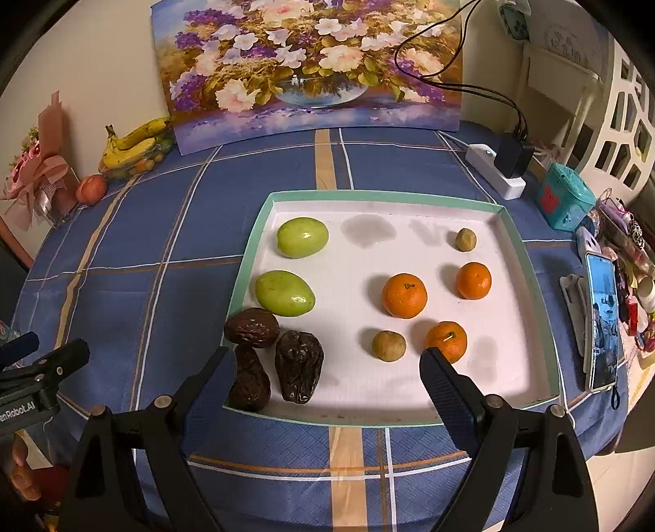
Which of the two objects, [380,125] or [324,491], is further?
[380,125]

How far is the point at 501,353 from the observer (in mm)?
181

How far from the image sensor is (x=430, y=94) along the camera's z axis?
1.211 ft

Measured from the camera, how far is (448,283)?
227 millimetres

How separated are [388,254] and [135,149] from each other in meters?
0.55

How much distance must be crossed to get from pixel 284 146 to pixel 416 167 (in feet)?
0.71

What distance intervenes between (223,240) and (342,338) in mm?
179

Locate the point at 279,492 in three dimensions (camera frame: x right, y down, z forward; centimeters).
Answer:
(-3.7, 17.0, 13.0)

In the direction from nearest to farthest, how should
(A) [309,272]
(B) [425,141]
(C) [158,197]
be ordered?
1. (A) [309,272]
2. (C) [158,197]
3. (B) [425,141]

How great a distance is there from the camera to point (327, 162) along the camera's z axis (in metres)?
0.34

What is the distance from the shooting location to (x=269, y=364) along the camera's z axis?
191 mm

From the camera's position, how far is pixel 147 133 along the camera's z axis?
0.38m

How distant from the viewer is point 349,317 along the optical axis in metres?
0.21

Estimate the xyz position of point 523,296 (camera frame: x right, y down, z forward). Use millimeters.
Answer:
(208, 29, 206)

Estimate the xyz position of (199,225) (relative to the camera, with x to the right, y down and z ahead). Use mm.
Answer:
(-167, -55, 298)

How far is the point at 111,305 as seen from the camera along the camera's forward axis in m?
0.23

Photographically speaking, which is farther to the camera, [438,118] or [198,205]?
[438,118]

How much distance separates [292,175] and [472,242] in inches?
9.68

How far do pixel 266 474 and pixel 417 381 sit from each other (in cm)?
14.2

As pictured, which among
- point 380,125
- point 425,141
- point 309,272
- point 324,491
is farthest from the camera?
point 380,125

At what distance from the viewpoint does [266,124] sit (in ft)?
1.36

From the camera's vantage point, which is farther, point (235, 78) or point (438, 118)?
point (438, 118)

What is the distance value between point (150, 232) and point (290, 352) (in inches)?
11.49
